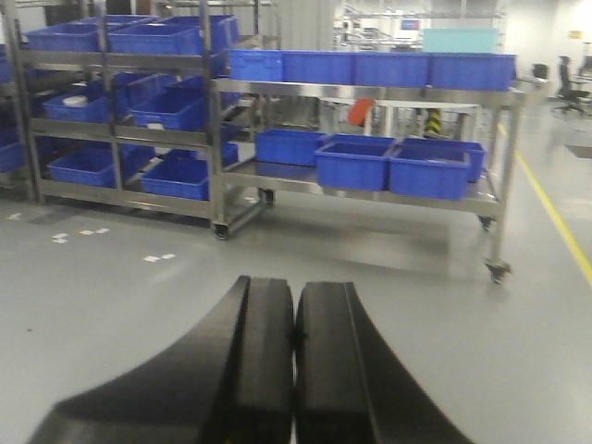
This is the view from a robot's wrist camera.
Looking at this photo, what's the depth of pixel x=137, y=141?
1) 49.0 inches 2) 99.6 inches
2
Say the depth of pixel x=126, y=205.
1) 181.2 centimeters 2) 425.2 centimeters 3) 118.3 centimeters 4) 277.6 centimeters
4
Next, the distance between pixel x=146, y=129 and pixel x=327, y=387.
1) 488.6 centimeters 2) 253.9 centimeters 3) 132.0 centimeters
2
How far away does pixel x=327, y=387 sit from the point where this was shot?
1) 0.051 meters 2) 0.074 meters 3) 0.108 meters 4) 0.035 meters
2
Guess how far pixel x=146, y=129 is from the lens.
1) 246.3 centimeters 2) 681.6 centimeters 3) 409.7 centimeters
1
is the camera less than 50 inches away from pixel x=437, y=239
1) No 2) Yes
1
